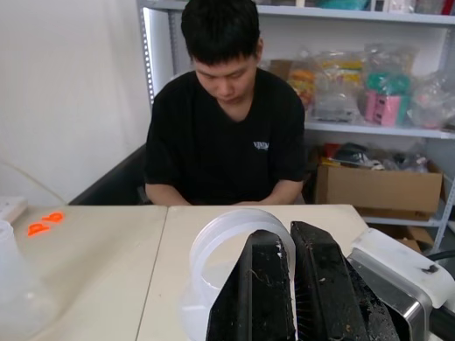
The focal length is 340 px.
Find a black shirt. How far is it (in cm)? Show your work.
Pixel: (218, 160)
Edges: (148, 138), (303, 135)
Size in pixels = √((303 − 148)² + (138 − 135)²) = 155 px
Real size ≈ 45.0 cm
Distance from the camera = focal length × real size ÷ size in pixels = 340 × 45.0 ÷ 155 = 98.7 cm
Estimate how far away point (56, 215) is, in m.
0.658
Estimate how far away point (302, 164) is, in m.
1.078
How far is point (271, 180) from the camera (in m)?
1.112
